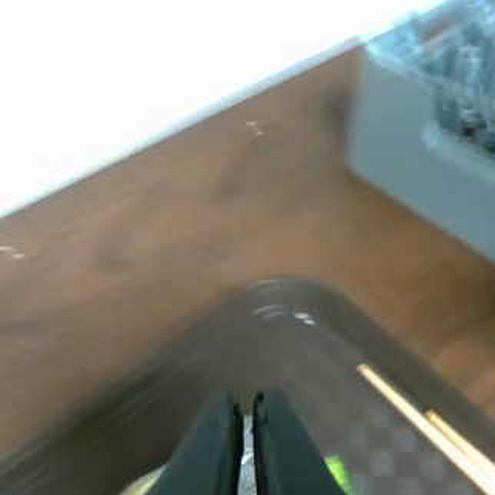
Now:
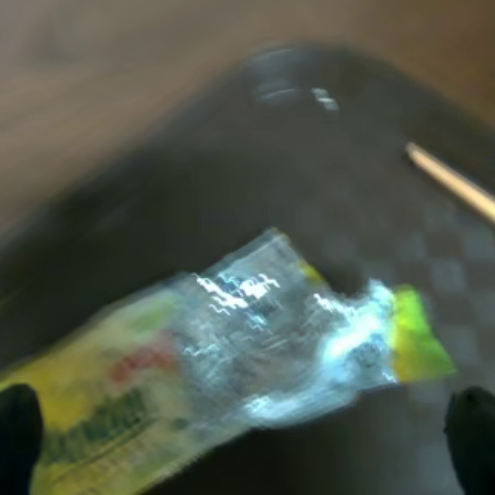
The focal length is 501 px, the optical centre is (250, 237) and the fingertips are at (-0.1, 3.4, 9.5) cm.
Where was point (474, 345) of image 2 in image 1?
out of view
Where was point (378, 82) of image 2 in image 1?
[343, 312]
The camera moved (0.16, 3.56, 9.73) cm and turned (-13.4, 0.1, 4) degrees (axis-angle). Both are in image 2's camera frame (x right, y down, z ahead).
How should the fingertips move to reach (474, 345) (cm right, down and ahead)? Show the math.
Same point in image 1: out of view, so can't triangulate
Depth ~ 16.8 cm
Right of the camera = (x - centre x) * depth / focal length = (474 - 250) * 16.8 / 501 = 7.5 cm
Down from the camera = (y - centre y) * depth / focal length = (345 - 237) * 16.8 / 501 = 3.6 cm
From the fingertips = (right, down, depth) - fingertips = (7.5, 3.6, 16.8) - (-0.1, 3.4, 9.5) = (7.6, 0.2, 7.3) cm
Is that point where the fingertips would close? no
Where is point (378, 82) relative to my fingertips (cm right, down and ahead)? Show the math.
Same point in image 1: (343, 312)
Lens distortion: small
Without the rotation = (343, 312) rotated by (13.4, -0.1, -4) degrees = (342, 188)
Parallax in y = 188 - 82 = 106 px
Pixels from centre = 188 - 237 = -49 px
Depth = (focal length * move down - pixels from centre * move ahead) / parallax = (501 * 3.56 - (-49) * 9.73) / 106 = (1783.56 - (-476.77)) / 106 = 2260.33 / 106 = 21.3 cm
Right of the camera = (x - centre x) * depth / focal length = (378 - 250) * 21.3 / 501 = 5.4 cm
Down from the camera = (y - centre y) * depth / focal length = (82 - 237) * 21.3 / 501 = -6.6 cm
From the fingertips = (right, down, depth) - fingertips = (5.4, -6.6, 21.3) - (-0.1, 3.4, 9.5) = (5.5, -10.0, 11.8) cm
Is that point where the fingertips would close? no
